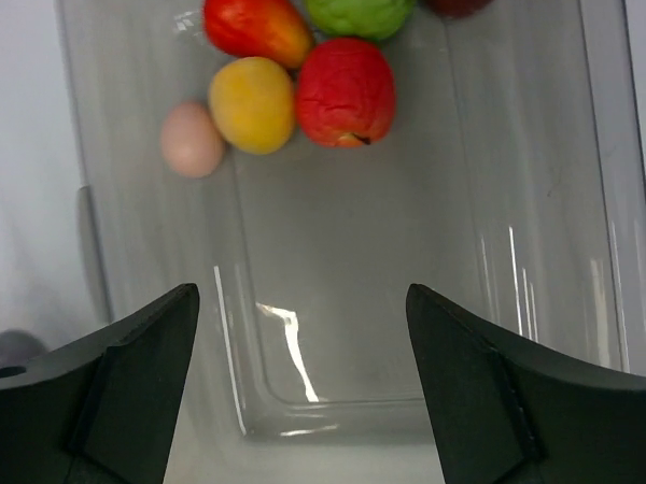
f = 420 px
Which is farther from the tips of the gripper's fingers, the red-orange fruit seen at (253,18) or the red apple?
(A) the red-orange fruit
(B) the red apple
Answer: A
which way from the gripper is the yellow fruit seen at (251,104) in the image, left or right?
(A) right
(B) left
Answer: B
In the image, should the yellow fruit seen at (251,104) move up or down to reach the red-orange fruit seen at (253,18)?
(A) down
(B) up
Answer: B
